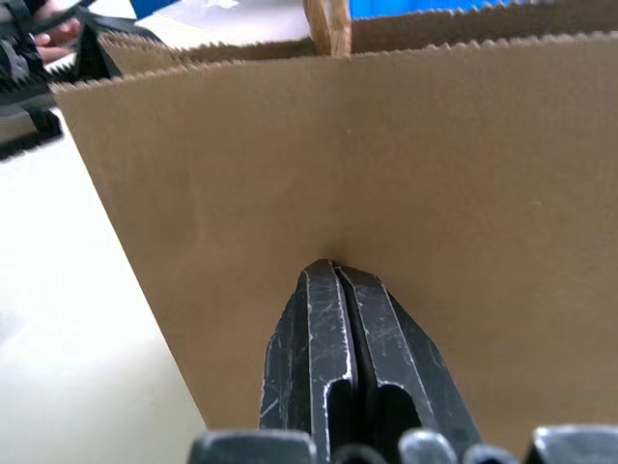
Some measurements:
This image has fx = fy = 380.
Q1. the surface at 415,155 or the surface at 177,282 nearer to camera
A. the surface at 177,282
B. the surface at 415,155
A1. B

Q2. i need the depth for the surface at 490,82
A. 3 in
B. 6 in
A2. A

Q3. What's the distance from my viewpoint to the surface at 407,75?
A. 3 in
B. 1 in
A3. A

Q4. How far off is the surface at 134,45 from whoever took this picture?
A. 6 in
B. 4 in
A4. B

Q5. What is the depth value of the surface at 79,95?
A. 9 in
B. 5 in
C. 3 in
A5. C

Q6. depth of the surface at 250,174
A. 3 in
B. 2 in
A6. A

